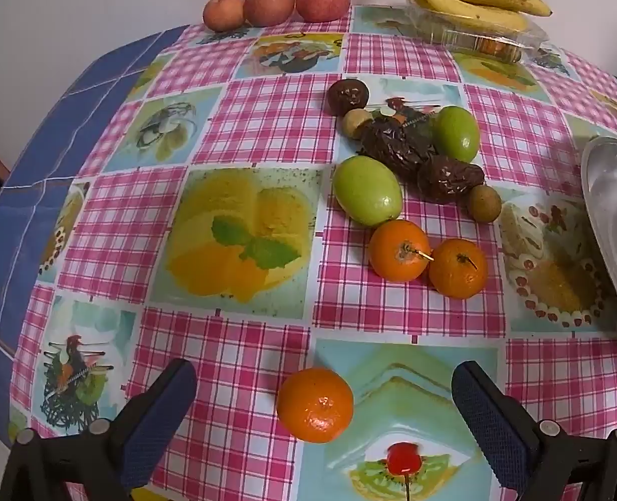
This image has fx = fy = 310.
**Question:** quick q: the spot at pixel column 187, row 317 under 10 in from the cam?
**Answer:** yep

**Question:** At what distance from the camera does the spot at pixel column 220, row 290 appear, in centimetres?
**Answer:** ~19.7 cm

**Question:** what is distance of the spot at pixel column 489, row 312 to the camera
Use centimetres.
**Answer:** ~16.7 cm

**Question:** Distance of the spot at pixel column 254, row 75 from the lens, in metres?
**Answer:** ~0.297 m

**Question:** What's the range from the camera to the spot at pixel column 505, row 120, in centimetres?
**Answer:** ~23.1 cm

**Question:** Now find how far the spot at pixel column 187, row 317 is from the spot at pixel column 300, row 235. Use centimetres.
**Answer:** ~9.5 cm

